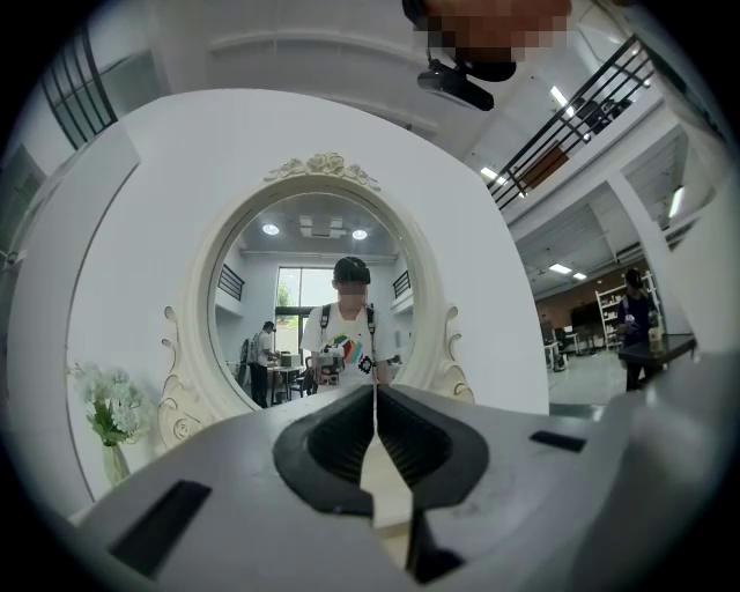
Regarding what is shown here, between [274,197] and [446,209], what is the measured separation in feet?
1.837

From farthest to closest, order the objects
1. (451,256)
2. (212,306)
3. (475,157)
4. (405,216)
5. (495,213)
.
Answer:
(475,157) > (495,213) > (451,256) > (405,216) > (212,306)

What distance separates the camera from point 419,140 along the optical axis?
0.761m

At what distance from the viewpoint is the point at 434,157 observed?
722 mm

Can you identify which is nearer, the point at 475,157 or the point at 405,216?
the point at 405,216

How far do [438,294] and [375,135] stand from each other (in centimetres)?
77.1

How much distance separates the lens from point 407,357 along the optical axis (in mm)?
337

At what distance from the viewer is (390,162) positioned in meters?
0.563

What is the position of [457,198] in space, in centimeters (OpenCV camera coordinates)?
(36.2, -41.7, 63.5)

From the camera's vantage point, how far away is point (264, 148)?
41.1cm

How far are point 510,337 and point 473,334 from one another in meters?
0.200

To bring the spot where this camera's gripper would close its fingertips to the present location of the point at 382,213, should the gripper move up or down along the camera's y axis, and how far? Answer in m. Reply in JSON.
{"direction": "up", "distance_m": 0.274}

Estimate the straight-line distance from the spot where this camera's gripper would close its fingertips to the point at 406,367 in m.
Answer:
0.243

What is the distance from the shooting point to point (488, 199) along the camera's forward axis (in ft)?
2.532

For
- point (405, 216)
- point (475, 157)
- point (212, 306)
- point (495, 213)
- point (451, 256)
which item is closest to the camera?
point (212, 306)

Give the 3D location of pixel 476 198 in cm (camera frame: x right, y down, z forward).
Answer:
(51.9, -48.7, 71.4)

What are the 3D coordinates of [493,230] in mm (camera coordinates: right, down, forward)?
(542, -297, 658)

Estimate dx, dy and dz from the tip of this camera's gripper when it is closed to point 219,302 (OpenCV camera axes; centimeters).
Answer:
(-31.5, -4.3, 17.8)

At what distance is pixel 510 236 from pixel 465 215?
347 mm

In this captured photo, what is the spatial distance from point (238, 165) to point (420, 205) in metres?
0.573

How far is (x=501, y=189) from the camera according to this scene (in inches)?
87.61

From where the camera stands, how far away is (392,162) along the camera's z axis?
0.567 meters

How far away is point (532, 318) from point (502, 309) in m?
0.249

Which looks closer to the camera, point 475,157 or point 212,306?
point 212,306

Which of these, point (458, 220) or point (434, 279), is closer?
point (434, 279)

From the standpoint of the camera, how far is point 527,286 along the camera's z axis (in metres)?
0.638

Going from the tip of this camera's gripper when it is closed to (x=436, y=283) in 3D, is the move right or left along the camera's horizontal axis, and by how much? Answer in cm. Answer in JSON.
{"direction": "right", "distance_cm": 13.8}
